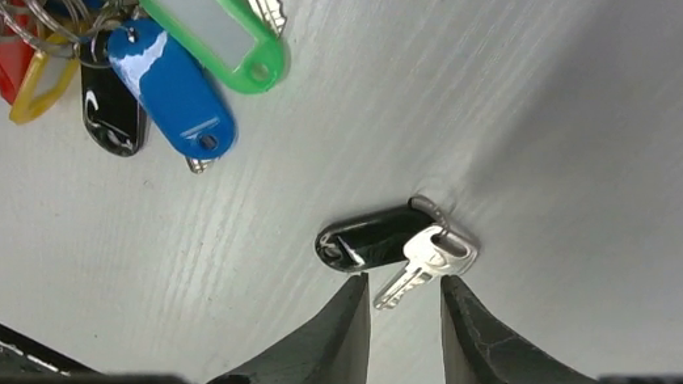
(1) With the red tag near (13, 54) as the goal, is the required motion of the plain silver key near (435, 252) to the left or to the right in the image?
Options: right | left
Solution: left
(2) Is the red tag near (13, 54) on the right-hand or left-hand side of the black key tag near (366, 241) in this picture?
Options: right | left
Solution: left
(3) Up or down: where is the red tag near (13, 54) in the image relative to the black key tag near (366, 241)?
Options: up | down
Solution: up
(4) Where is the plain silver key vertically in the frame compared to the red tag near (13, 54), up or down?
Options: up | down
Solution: down
